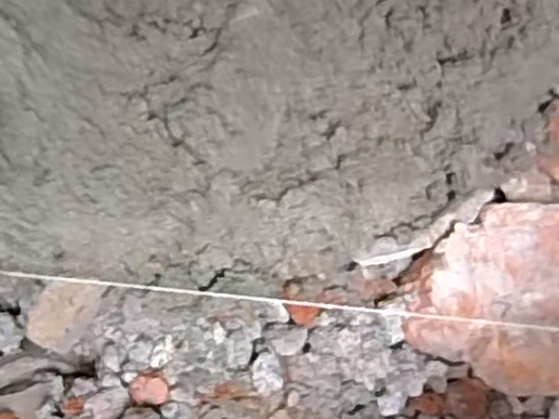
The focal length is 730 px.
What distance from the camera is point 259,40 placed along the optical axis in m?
0.37

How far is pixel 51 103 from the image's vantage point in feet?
1.14

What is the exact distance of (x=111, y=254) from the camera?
327 millimetres

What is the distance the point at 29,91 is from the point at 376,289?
0.20m

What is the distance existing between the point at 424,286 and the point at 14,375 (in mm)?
205

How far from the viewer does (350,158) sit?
36.5 cm

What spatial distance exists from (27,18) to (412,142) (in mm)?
204

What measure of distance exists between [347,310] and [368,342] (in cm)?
1.9

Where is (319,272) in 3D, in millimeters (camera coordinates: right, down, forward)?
(19, 31, 366)

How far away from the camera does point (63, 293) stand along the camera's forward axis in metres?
0.33

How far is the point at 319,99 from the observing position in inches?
15.13

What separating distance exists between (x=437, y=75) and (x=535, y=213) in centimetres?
8.5

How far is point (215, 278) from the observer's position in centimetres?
33.9

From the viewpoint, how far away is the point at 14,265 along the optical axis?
32.3 cm

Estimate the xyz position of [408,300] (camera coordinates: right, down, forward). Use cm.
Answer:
(6.2, 4.5, 36.7)

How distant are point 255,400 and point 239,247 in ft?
0.25

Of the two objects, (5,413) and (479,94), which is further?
(479,94)

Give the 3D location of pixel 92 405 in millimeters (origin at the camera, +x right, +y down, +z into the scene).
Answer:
(-88, 92, 329)

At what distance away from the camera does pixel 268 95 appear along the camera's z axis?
1.201 feet

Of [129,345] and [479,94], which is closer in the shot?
[129,345]
